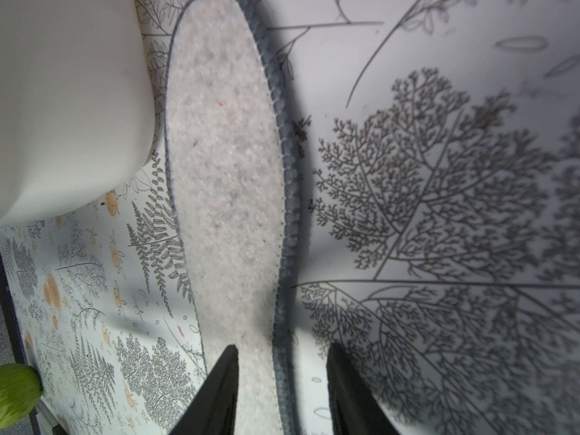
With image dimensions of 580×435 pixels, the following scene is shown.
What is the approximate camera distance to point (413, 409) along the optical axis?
8.3 centimetres

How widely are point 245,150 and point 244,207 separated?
2.2 centimetres

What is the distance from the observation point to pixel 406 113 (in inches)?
2.83

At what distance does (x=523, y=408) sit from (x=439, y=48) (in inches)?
3.65

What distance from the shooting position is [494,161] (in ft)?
0.209

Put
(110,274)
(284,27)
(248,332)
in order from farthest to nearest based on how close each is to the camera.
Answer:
(110,274) → (248,332) → (284,27)

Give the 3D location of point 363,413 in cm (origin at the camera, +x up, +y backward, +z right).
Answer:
(-4.8, -6.5, 1.9)

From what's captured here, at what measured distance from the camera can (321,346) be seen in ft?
0.325

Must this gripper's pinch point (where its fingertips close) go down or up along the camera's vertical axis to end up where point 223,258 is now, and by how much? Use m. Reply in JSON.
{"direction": "up", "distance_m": 0.033}

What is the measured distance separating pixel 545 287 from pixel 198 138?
0.403 ft

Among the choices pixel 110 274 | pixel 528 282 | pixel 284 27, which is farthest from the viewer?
pixel 110 274

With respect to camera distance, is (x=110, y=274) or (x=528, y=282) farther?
(x=110, y=274)

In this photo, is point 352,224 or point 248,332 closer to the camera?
point 352,224

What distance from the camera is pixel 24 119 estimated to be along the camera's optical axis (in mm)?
86

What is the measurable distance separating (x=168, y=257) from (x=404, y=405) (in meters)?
0.138

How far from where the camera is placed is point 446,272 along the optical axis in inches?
2.86

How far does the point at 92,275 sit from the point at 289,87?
0.817 feet

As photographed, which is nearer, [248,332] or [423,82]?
[423,82]

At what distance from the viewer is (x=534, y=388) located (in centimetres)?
6.6

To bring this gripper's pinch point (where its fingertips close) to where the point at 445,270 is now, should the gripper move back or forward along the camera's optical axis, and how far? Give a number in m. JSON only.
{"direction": "back", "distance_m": 0.022}

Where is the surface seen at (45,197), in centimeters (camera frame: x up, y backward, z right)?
(0.9, -10.9, -11.5)

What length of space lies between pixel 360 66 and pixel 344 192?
0.036 m

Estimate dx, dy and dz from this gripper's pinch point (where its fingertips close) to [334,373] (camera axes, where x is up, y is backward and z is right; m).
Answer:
(0.001, 0.010, 0.019)

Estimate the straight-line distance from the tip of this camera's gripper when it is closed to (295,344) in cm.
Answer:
1.2

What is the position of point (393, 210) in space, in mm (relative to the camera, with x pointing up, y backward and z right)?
(2, -78, 32)

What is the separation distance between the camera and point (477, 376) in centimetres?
7.2

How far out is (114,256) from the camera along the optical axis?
0.191 meters
